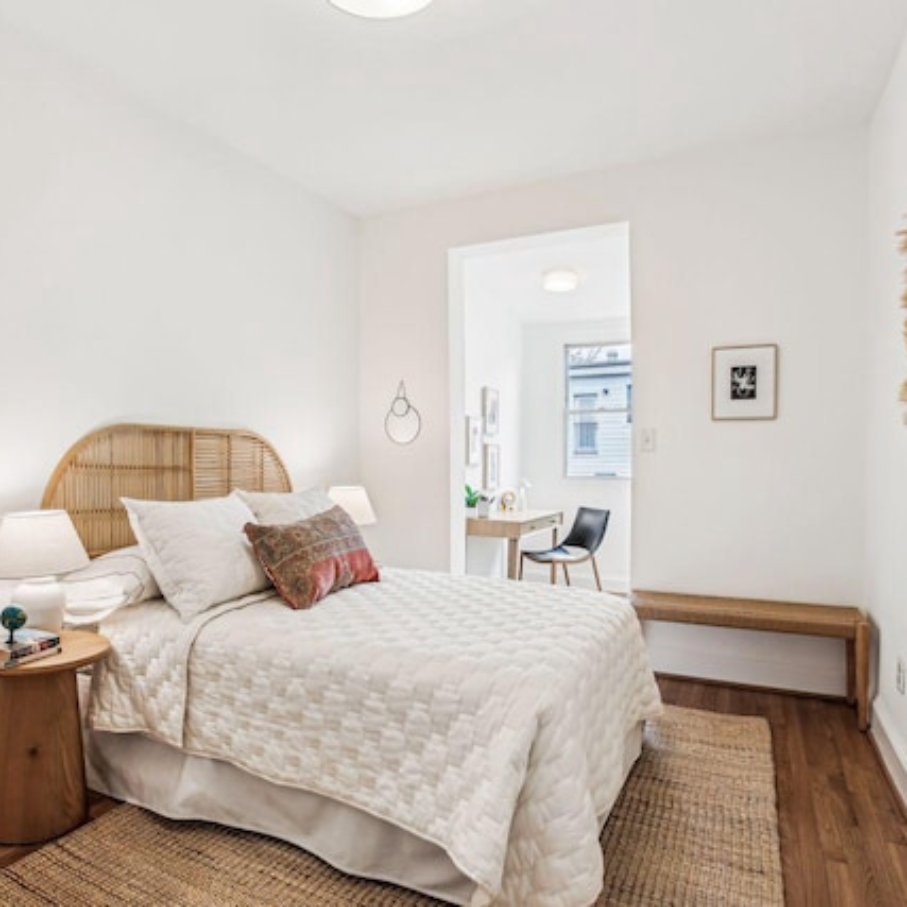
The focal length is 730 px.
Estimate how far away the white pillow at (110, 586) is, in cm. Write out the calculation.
Edges: (63, 617), (152, 575)
Actual size ~ 34.2 cm
Apparent size = sqrt((152 - 63)**2 + (617 - 575)**2) = 98 px
Distance from the camera = focal length * actual size / apparent size = 730 * 34.2 / 98 = 254.8 cm
